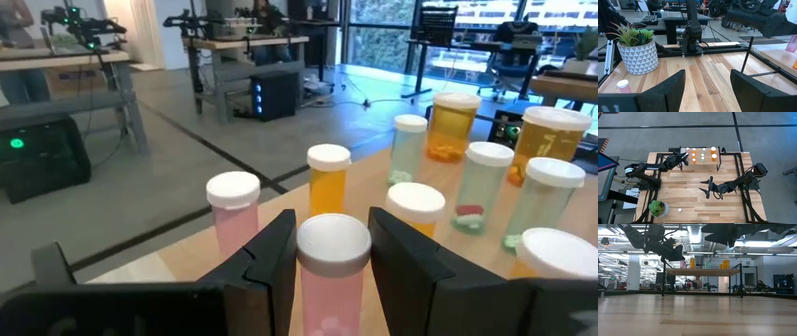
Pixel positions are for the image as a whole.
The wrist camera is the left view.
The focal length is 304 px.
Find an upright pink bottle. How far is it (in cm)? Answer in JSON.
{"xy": [332, 271], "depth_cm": 9.7}
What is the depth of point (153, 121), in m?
3.258
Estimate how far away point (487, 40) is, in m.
3.616
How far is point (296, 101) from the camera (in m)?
3.388
